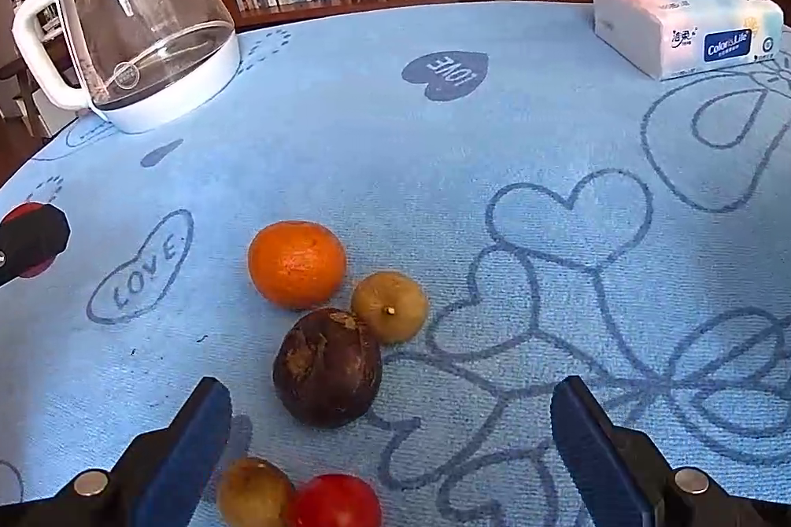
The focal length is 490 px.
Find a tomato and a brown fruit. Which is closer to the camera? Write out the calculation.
Tomato: pixel (333, 517), depth ≈ 11.9 cm
Brown fruit: pixel (328, 364), depth ≈ 14.8 cm
Comparison: 11.9 < 14.8
Closer to the camera: tomato
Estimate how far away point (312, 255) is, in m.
0.183
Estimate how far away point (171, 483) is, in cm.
7.9
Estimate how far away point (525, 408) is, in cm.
14.8
